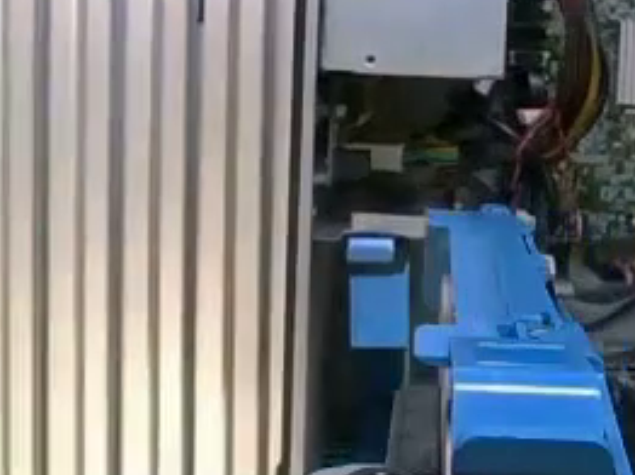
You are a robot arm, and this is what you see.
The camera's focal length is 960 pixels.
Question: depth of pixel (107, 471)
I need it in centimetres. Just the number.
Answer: 55

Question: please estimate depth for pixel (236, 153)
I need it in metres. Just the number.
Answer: 0.51

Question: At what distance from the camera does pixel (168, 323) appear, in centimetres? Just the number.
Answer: 53

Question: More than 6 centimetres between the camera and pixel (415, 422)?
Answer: Yes.

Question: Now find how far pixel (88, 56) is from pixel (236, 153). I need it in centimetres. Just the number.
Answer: 9

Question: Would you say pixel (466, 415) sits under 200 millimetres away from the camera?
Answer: Yes.

